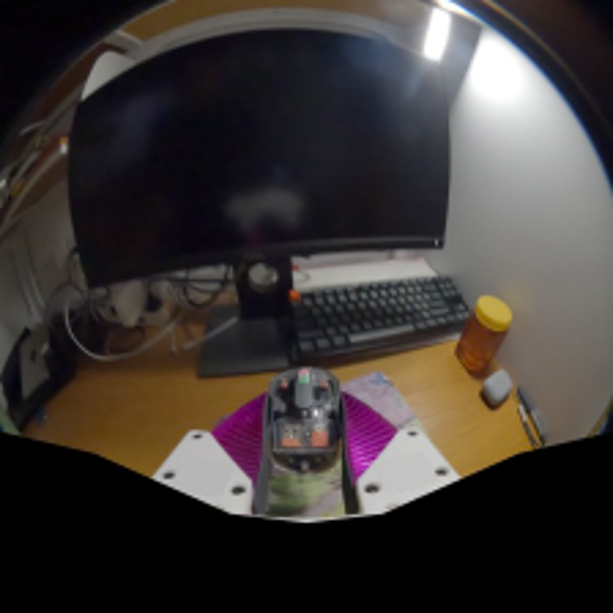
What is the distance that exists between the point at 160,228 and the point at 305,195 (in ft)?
0.590

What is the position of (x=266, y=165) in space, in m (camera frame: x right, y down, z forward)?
(-0.044, -0.154, 0.229)

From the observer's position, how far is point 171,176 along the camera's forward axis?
21.0 centimetres

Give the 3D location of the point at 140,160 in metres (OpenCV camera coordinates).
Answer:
(-0.195, -0.171, 0.186)

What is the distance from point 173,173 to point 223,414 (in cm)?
32.1

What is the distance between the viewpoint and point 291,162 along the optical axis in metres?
0.233

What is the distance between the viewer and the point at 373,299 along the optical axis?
0.414m

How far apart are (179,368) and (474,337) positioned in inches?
20.02

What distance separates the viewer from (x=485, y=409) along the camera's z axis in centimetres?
27.4

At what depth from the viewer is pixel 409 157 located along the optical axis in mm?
244

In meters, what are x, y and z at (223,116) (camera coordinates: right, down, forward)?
(-0.092, -0.207, 0.186)

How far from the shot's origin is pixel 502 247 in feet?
1.000

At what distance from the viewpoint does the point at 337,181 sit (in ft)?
0.829

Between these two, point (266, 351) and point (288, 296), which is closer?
point (266, 351)

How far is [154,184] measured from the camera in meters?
0.209

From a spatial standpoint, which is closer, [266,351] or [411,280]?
[266,351]

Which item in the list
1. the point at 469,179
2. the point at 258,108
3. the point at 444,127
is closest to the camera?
the point at 258,108

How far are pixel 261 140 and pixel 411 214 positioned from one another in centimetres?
21.4

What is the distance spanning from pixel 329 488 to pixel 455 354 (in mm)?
322

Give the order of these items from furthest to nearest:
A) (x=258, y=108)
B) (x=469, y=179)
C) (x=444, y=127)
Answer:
(x=469, y=179) > (x=444, y=127) > (x=258, y=108)

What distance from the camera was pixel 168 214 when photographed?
23.4cm

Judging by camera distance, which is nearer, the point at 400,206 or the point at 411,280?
the point at 400,206

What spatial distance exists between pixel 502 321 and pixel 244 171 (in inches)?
16.27
